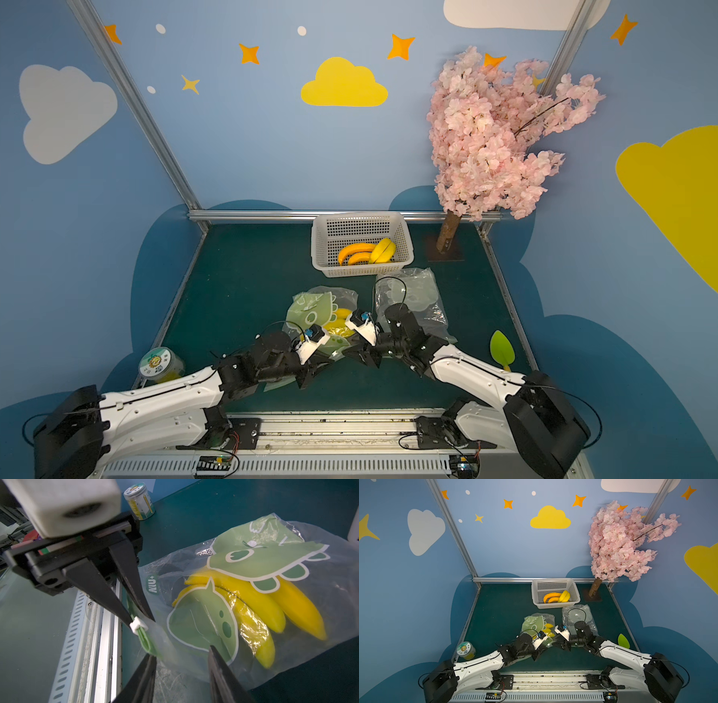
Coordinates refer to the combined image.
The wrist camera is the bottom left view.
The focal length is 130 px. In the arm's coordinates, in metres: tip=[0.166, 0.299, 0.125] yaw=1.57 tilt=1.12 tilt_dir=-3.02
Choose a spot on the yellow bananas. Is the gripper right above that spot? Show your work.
Yellow bananas: pixel (258, 603)
Spot straight below the gripper: (197, 673)
Error right in the image ≈ 0.079 m
Error up in the image ≈ 0.053 m
Image right, in the arm's axes = (cos(yaw), sin(yaw)) = (cos(1.57), sin(1.57)) = (0.001, 1.000)
Image up, in the arm's axes = (-sin(yaw), cos(yaw)) = (-1.000, 0.001)
Move = error right × image right + error up × image up = 0.079 × (0.001, 1.000) + 0.053 × (-1.000, 0.001) = (-0.053, 0.079) m
New position = tip + move = (0.166, 0.299) + (-0.053, 0.079) = (0.113, 0.378) m
Distance to move = √((-0.053)² + 0.079²) = 0.095 m
Lined up (within 0.02 m)? 0.095 ≥ 0.02, so no
